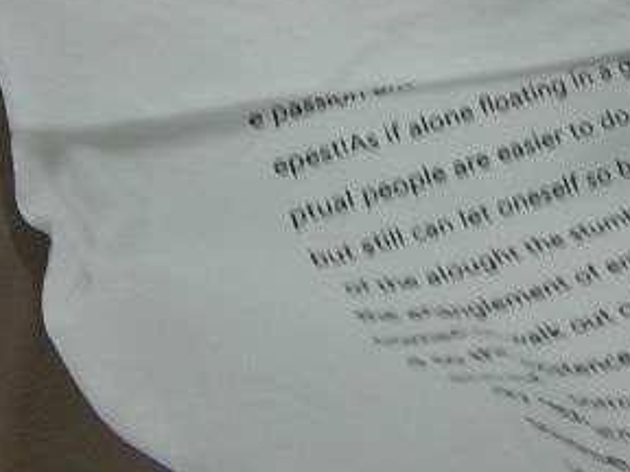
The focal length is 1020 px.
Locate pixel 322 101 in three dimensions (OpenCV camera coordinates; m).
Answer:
(0.003, -0.056, 0.420)

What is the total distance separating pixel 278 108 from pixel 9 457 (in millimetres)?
173

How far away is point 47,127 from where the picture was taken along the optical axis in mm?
415

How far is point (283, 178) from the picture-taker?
0.416m

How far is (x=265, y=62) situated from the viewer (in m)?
0.419

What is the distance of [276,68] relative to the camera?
419 mm

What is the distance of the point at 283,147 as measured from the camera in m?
0.418

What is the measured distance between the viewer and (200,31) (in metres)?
0.419

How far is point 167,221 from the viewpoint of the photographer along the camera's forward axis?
41.6 centimetres

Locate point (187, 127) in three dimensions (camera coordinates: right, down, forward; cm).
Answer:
(-5.2, -4.4, 41.7)

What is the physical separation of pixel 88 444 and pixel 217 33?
173 millimetres

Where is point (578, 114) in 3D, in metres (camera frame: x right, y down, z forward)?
(0.114, -0.053, 0.433)

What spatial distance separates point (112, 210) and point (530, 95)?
18.1 cm

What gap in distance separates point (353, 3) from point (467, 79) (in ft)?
0.192

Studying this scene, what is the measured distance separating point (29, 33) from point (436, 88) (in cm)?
16.9

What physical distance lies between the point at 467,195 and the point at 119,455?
17.3 cm

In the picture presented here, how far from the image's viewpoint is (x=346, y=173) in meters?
0.417

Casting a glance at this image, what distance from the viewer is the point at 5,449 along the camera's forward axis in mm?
413
